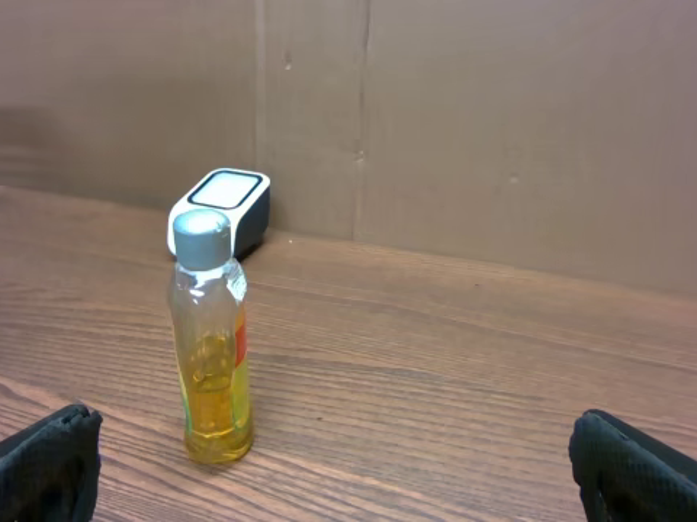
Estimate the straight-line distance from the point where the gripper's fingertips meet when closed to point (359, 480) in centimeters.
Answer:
23.5

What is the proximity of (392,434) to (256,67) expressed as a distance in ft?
1.59

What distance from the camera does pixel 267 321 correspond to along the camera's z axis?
0.47m

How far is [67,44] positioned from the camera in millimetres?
673

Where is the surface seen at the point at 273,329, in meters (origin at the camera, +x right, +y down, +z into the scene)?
(-0.071, 0.066, 0.451)

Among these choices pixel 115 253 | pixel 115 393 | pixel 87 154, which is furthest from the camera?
pixel 87 154

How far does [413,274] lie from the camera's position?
0.58m

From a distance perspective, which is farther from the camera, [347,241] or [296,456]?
[347,241]

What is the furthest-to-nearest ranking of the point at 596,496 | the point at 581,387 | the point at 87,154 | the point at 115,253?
1. the point at 87,154
2. the point at 115,253
3. the point at 581,387
4. the point at 596,496

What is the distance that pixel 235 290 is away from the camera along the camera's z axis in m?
0.27

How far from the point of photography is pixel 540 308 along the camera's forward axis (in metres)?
0.52

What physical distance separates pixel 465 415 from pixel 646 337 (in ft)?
0.82

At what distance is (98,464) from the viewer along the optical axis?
9.6cm

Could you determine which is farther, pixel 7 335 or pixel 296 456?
pixel 7 335

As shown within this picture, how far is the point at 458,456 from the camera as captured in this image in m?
0.33

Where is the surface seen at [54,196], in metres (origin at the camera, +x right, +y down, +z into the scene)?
(-0.476, -0.105, 0.756)

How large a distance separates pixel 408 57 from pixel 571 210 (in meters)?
0.27

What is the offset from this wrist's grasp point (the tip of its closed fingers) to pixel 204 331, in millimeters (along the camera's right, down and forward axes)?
(-82, 6, 174)

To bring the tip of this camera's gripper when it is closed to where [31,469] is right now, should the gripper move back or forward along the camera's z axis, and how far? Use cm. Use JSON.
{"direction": "back", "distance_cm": 2.1}

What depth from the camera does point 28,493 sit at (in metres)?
0.07

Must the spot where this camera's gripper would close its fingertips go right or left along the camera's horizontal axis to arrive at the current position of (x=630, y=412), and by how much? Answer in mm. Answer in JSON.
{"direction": "right", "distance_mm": 227}

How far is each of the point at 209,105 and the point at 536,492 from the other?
0.59 m

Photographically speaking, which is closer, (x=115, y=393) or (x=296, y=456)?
(x=296, y=456)

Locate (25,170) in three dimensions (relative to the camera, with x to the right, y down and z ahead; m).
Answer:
(-0.544, -0.153, 0.784)

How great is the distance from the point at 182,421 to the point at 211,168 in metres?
0.43

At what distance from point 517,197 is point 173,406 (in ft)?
1.47

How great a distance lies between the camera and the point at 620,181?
540mm
